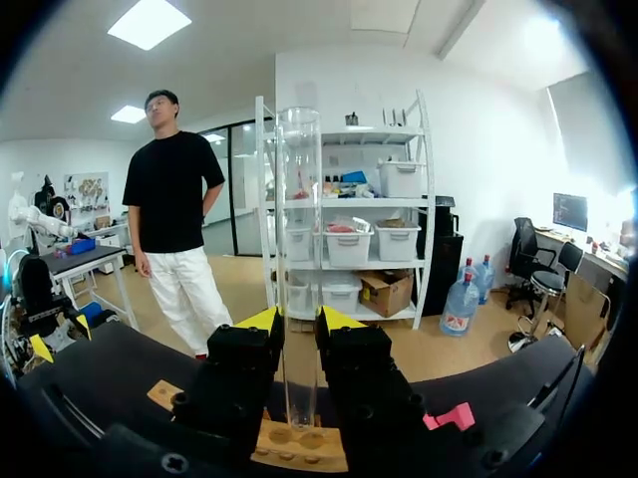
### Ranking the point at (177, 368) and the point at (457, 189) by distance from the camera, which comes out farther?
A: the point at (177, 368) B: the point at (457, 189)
B: the point at (457, 189)

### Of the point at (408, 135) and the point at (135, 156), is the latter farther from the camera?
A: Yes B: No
B: No

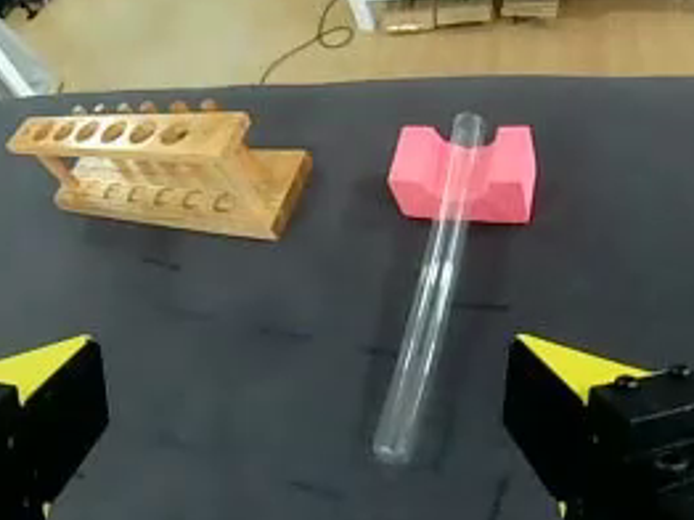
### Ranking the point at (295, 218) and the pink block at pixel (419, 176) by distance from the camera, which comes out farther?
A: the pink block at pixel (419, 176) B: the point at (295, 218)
B: the point at (295, 218)

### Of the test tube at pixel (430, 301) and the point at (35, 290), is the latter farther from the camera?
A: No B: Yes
B: Yes

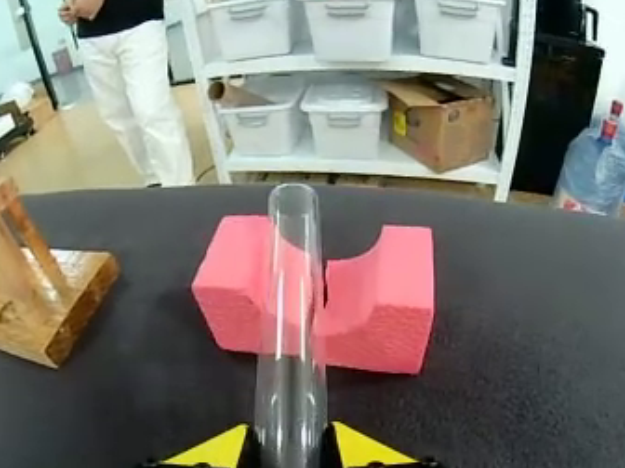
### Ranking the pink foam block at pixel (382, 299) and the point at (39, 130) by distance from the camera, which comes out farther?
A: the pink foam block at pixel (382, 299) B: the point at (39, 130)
B: the point at (39, 130)

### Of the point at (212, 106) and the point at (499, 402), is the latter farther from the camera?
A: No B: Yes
A: No

